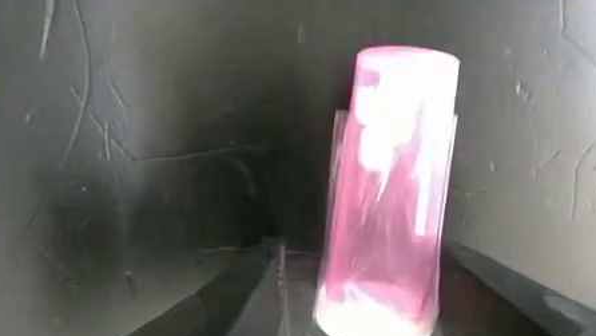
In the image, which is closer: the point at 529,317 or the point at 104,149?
the point at 529,317

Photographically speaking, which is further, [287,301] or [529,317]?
[287,301]

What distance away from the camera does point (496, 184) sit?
0.116m

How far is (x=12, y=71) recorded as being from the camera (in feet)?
0.328

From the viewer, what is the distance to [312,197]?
110 millimetres

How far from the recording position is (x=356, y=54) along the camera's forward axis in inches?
4.22

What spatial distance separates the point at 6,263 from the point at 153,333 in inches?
2.48

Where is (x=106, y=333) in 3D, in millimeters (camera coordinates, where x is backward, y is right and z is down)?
(-108, -47, 41)

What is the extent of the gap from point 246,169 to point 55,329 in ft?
0.197

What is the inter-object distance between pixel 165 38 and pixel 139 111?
0.058 feet

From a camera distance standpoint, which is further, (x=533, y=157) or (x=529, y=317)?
(x=533, y=157)

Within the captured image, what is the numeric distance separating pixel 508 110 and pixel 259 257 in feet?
0.249

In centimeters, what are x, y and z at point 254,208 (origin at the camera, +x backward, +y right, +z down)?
(-10.9, -1.1, 1.0)

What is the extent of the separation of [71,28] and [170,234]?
5.1 cm

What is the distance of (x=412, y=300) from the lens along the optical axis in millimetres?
89

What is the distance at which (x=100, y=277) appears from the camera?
0.350 feet

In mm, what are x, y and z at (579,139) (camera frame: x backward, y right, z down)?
(-117, 78, -8)

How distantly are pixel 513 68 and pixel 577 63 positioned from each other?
0.019 m

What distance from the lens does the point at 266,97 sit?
0.106 metres

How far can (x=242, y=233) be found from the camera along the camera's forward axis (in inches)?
4.29

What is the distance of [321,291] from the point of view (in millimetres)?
96
